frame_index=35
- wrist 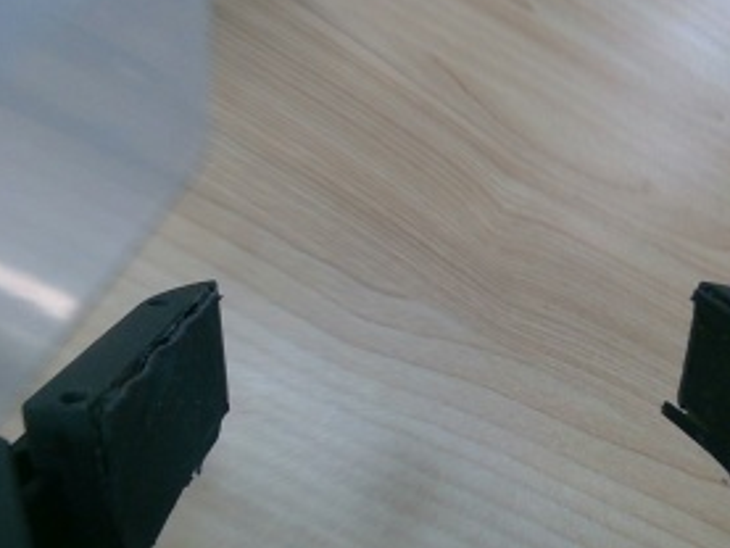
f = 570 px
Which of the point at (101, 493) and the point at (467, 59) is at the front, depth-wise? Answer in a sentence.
Of the two, the point at (101, 493) and the point at (467, 59), the one nearest the camera is the point at (101, 493).
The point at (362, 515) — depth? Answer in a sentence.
Along the camera's viewing axis, the point at (362, 515) is 15.0 centimeters out.
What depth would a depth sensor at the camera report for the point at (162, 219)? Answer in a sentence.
The point at (162, 219) has a depth from the camera of 17.4 centimeters.
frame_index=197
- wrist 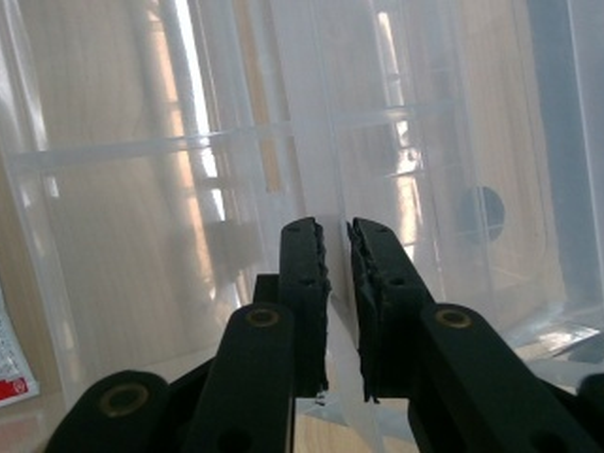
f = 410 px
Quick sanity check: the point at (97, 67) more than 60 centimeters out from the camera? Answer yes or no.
no
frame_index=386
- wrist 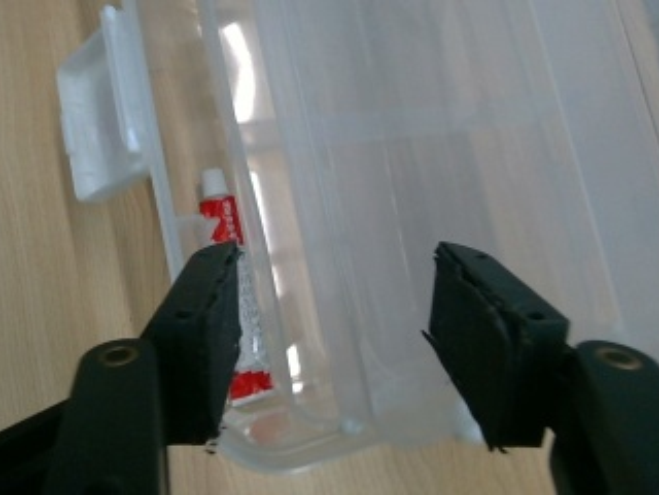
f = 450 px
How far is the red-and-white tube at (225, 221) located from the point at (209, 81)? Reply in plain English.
Straight-line distance, the red-and-white tube at (225, 221) to the point at (209, 81): 10.5 centimeters.
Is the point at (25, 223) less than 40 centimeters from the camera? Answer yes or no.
yes
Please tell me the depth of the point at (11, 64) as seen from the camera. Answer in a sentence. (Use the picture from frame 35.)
The point at (11, 64) has a depth from the camera of 18.5 centimeters.
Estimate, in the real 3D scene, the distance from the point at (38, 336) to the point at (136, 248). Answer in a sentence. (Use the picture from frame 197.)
A string stretched from the point at (38, 336) to the point at (136, 248) would measure 7.6 centimeters.
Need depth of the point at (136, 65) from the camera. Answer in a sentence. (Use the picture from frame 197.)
From the lens, the point at (136, 65) is about 26.1 centimeters away.
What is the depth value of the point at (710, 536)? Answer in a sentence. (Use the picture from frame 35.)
The point at (710, 536) lies at roughly 16.6 centimeters from the camera.
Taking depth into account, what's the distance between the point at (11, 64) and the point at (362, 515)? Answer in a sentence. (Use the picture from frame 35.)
The estimated distance from the point at (362, 515) to the point at (11, 64) is 17.2 centimeters.
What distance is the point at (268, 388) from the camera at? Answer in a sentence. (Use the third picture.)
The point at (268, 388) is at a depth of 25.7 centimeters.
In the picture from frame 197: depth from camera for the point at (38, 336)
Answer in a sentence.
The camera's distance to the point at (38, 336) comes out to 24.3 centimeters.
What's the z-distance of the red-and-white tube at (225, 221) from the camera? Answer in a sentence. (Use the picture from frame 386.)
The red-and-white tube at (225, 221) appears at a camera distance of 24.6 centimeters.
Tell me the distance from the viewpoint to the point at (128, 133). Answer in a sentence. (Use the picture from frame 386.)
The estimated depth of the point at (128, 133) from the camera is 16.5 centimeters.
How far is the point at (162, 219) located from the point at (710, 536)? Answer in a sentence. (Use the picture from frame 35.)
The real-world distance between the point at (162, 219) and the point at (710, 536) is approximately 19.0 centimeters.
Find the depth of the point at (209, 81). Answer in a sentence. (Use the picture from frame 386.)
The depth at the point at (209, 81) is 28.8 centimeters.
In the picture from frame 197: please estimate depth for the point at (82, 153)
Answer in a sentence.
Relative to the camera, the point at (82, 153) sits at a depth of 25.0 centimeters.
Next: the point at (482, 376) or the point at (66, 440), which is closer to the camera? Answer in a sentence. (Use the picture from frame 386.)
Of the point at (482, 376) and the point at (66, 440), the lower depth value goes to the point at (66, 440).
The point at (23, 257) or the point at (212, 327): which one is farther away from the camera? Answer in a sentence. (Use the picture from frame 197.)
When the point at (23, 257) and the point at (212, 327) are compared by camera distance, the farther is the point at (212, 327).
